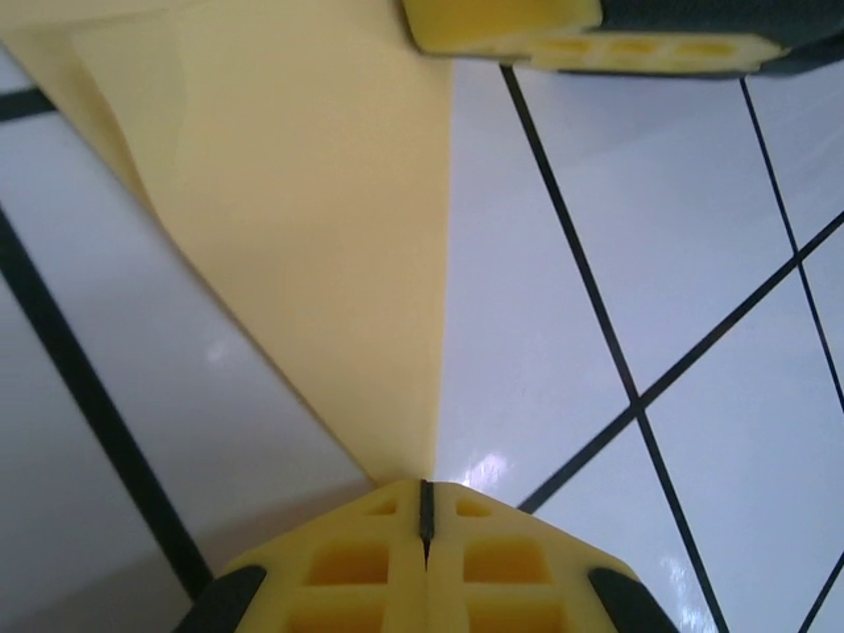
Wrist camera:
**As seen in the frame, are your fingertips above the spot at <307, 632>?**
yes

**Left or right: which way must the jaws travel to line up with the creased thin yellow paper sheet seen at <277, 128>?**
left

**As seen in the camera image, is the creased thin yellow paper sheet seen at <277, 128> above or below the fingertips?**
above

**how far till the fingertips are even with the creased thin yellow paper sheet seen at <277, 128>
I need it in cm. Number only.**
2.5

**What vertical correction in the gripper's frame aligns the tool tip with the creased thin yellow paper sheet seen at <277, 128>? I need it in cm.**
6.2 up

